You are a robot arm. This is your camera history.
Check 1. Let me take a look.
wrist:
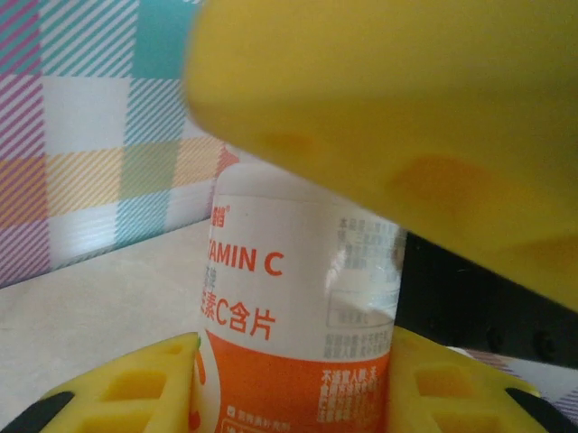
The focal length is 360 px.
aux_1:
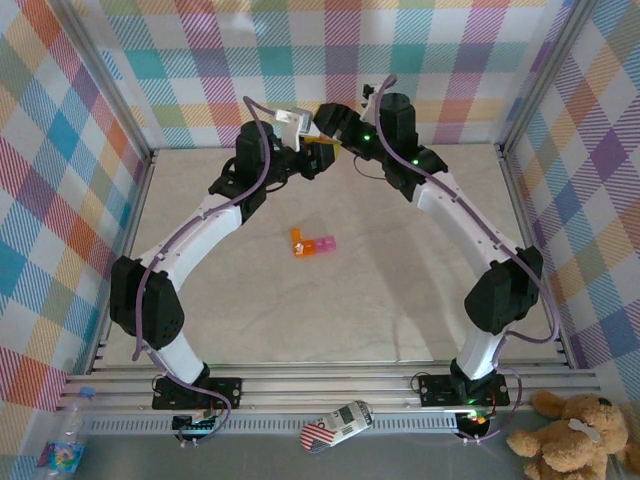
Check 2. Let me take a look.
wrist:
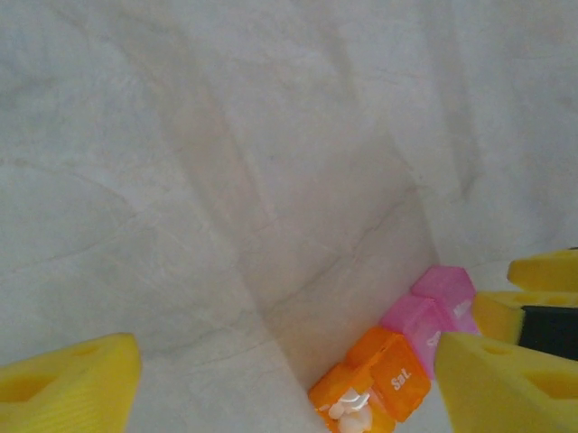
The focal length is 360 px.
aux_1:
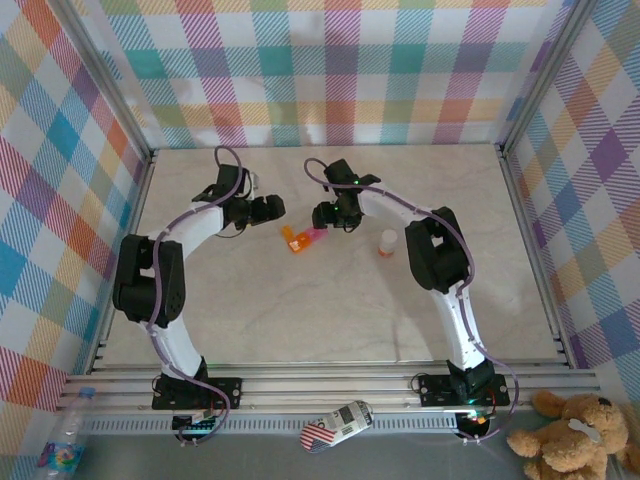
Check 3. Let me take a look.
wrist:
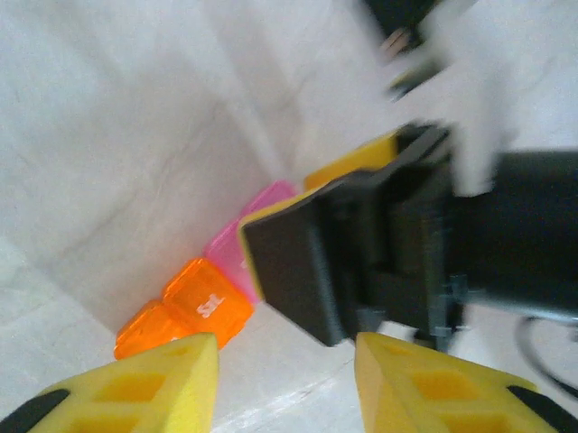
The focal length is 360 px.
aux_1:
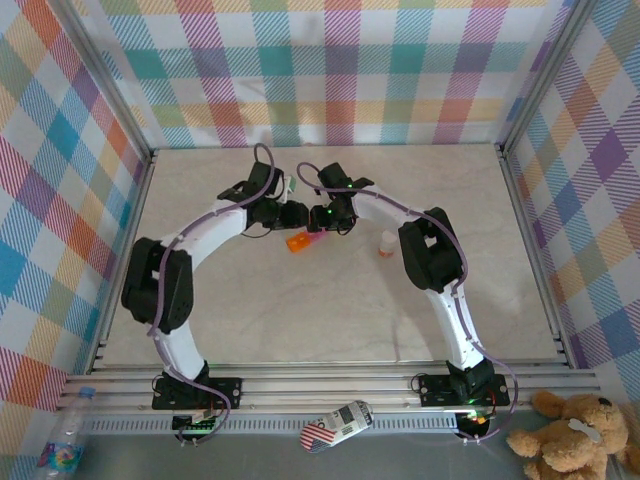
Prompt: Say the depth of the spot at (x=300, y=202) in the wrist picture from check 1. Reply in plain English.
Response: Roughly 6.6 centimeters.

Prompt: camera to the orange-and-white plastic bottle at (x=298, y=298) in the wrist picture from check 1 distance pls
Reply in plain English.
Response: Maybe 6.5 centimeters.

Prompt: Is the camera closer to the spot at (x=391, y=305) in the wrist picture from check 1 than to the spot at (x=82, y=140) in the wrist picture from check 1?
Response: Yes.

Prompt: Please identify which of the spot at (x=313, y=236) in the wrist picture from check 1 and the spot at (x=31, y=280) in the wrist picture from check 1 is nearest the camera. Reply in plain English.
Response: That's the spot at (x=313, y=236) in the wrist picture from check 1.

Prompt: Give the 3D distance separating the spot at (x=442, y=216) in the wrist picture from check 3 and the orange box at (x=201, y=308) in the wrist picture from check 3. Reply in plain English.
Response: Close to 11.3 centimeters.

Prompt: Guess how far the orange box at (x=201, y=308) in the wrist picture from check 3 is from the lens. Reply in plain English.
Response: The depth is 16.3 centimeters.

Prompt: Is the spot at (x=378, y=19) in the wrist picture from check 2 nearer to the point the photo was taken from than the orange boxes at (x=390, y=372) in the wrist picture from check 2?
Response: No.

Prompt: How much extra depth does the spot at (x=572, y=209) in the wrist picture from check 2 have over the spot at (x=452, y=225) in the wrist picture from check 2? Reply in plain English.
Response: 6.0 centimeters farther.

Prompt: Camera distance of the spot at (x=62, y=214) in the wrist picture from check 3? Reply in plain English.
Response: I'd estimate 16.2 centimeters.

